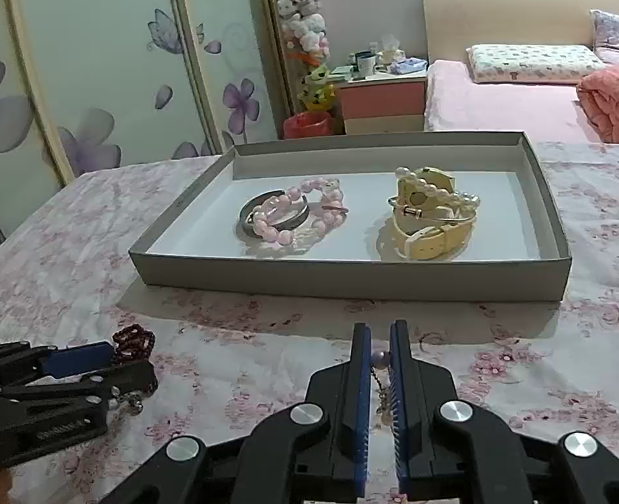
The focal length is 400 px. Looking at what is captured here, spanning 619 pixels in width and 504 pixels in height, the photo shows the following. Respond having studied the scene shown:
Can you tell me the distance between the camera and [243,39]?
1861 millimetres

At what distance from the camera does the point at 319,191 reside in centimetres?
39.2

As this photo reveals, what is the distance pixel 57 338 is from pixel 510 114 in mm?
1443

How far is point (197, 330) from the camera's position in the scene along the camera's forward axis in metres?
0.28

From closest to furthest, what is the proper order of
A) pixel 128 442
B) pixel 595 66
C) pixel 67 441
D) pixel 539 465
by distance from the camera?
pixel 539 465
pixel 67 441
pixel 128 442
pixel 595 66

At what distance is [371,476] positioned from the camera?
167mm

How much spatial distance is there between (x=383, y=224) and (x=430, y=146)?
12.1cm

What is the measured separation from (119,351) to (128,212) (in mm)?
256

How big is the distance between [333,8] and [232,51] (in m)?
0.68

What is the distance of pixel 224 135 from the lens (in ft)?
5.85

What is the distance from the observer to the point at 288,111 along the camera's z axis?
2.38 m

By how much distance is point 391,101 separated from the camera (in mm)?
1887

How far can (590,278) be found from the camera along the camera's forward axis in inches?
8.76

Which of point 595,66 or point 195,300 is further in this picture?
point 595,66

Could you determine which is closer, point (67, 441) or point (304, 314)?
point (67, 441)

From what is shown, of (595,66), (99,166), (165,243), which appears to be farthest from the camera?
(595,66)

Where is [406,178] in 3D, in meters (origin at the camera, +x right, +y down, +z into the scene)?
(0.074, -0.057, 0.301)

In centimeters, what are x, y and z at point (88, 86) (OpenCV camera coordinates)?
(-71.9, -49.3, 105.0)

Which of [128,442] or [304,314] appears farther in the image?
[304,314]

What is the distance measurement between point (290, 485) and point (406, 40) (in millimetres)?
2329

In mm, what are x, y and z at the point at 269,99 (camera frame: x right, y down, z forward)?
(-251, -861, 2189)

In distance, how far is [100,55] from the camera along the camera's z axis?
1072 millimetres

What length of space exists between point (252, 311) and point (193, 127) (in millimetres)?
1509
